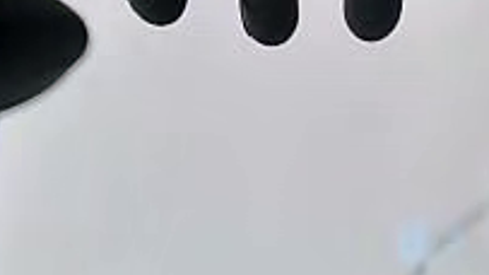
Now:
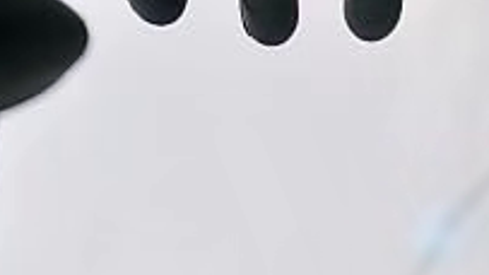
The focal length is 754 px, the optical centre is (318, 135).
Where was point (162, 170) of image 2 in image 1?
[163, 154]
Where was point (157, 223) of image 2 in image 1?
[152, 205]
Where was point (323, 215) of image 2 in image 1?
[314, 220]
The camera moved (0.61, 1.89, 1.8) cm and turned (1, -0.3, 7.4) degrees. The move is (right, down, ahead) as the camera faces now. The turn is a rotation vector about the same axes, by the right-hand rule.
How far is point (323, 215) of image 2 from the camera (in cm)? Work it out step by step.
Match in image 1: (314, 220)
Lens distortion: small
With the camera's turn undone = (314, 220) rotated by (-1, 0.3, -7.4) degrees = (330, 233)
Parallax in y = 233 - 215 = 18 px
Pixels from centre = 233 - 135 = 98 px
Depth = (focal length * move down - pixels from centre * move ahead) / parallax = (754 * 1.89 - 98 * 1.8) / 18 = (1425.06 - 176.4) / 18 = 1248.66 / 18 = 69.4 cm
